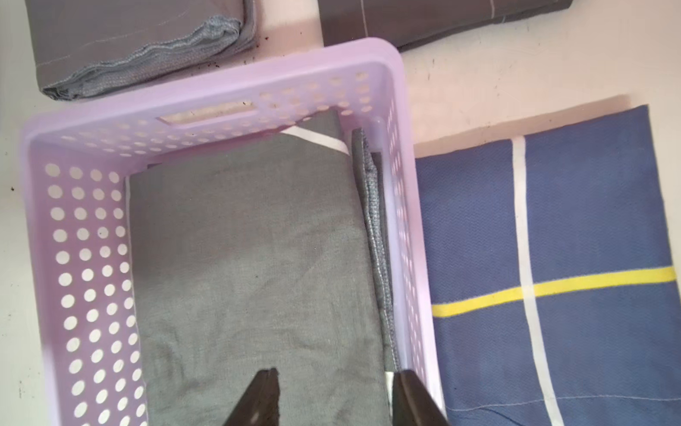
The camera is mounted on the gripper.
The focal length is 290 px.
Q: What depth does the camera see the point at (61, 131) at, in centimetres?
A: 19.5 cm or so.
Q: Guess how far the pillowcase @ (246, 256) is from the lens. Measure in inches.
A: Estimated at 8.8 in.
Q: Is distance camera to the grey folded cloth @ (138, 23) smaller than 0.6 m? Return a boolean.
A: True
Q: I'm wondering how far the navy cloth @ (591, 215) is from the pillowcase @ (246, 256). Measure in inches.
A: Roughly 9.8 in.
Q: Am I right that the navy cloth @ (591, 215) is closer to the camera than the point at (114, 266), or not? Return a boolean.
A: True
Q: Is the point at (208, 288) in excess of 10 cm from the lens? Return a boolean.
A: True
